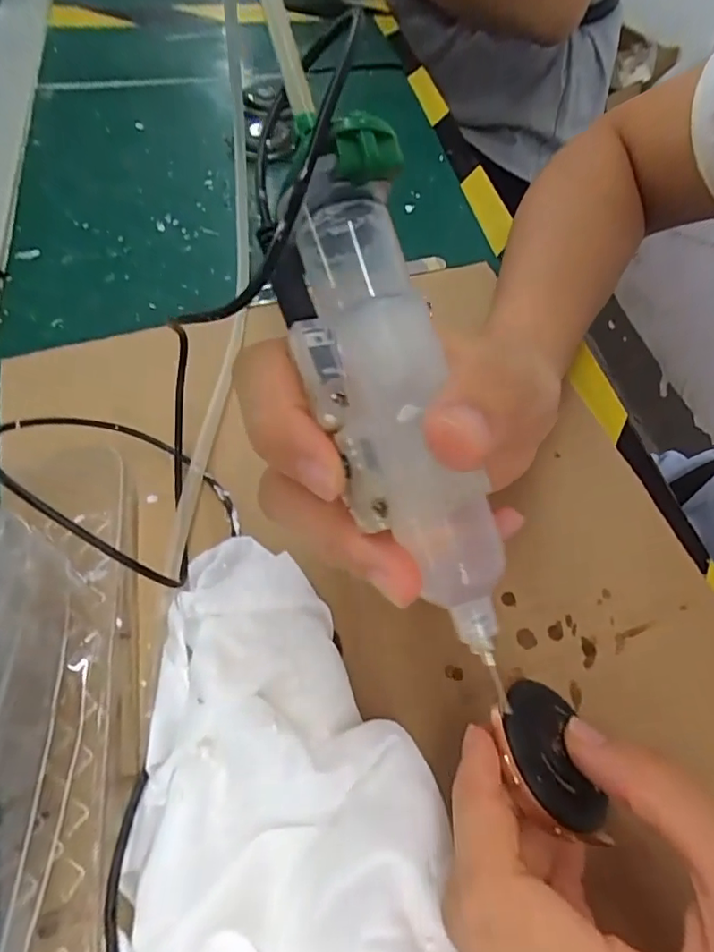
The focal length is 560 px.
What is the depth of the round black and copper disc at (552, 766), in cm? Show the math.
Edges: (521, 678), (586, 843)
True span ≈ 5.3 cm
Span in pixels = √((586 - 521)² + (843 - 678)²) = 177 px
Distance = focal length · true span / span in pixels = 560 · 5.3 / 177 = 16.8 cm
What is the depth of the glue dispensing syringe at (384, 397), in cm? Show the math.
Edges: (344, 118), (500, 706)
True span ≈ 14.7 cm
Span in pixels = √((500 - 344)² + (706 - 118)²) = 608 px
Distance = focal length · true span / span in pixels = 560 · 14.7 / 608 = 13.5 cm
